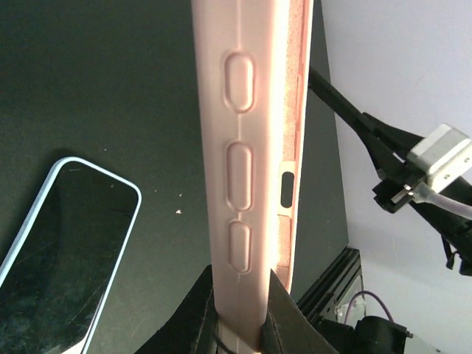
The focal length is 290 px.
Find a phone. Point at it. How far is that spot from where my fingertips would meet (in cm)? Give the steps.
Where the fingertips would meet: at (238, 279), depth ~ 9.6 cm
Phone: at (60, 265), depth ~ 20.7 cm
Ahead = object depth - fingertip depth = 20.7 - 9.6 = 11.1 cm
Right of the fingertips ~ -12.8 cm
Down from the fingertips ~ 2.9 cm
Distance = sqrt(ahead**2 + right**2 + down**2) = sqrt(11.1**2 + (-12.8)**2 + 2.9**2) = 17.2 cm
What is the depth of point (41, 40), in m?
0.212
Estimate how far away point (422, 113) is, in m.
0.616
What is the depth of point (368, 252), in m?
0.751
